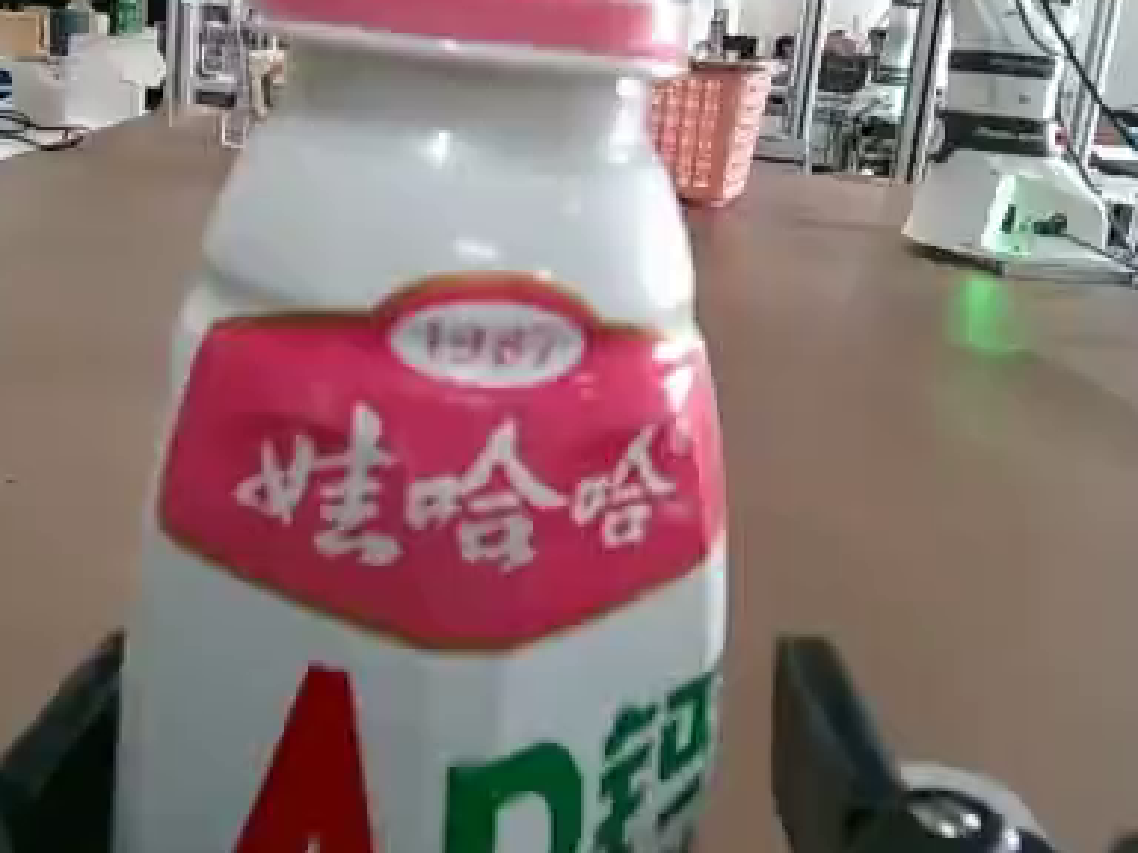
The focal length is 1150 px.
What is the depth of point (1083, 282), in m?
1.10
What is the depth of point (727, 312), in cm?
81.9
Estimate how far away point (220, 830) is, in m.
0.10
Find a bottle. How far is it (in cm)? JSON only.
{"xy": [419, 727], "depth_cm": 9.5}
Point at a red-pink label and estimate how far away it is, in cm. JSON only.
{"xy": [469, 463], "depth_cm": 9.2}
